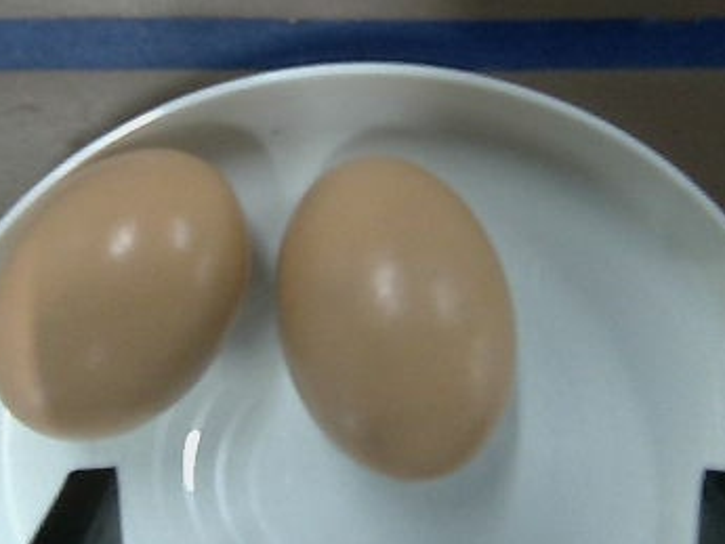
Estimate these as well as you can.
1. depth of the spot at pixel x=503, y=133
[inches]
roughly 7.1 inches
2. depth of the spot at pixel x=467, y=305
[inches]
roughly 6.6 inches
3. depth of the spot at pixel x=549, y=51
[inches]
roughly 7.3 inches
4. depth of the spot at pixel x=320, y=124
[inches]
roughly 7.1 inches
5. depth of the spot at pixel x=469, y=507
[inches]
roughly 8.5 inches
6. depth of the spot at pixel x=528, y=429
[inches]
roughly 8.3 inches
